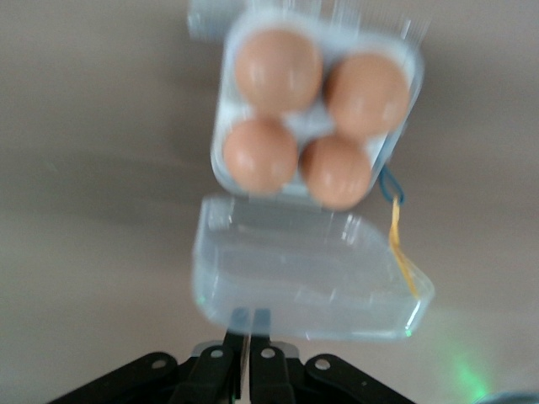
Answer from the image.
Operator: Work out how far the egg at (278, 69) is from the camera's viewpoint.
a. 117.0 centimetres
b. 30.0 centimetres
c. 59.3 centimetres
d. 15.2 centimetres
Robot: d
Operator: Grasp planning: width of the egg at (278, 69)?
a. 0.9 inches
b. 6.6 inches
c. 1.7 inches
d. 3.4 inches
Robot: c
